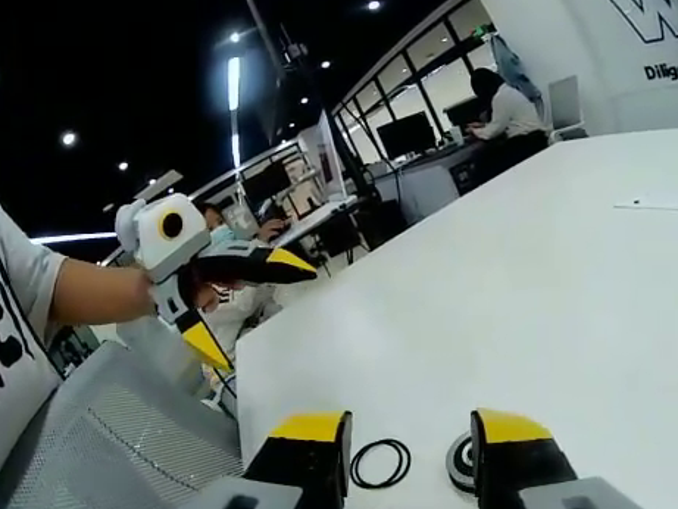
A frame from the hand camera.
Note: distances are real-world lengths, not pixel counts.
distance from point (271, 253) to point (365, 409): 165 mm
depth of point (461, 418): 191 mm
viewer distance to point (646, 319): 149 mm
